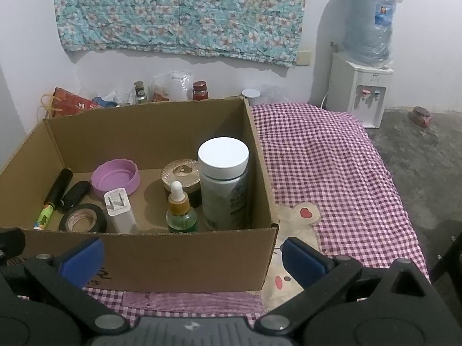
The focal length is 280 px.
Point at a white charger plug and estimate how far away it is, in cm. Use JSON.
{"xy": [121, 213], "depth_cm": 31.0}
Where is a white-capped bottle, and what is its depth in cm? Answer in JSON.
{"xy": [224, 185], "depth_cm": 27.3}
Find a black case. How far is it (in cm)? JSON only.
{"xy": [74, 196], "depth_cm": 39.3}
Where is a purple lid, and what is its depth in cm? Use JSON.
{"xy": [116, 179], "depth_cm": 41.5}
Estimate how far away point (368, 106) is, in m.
1.209
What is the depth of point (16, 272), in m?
0.077
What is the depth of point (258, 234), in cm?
19.8
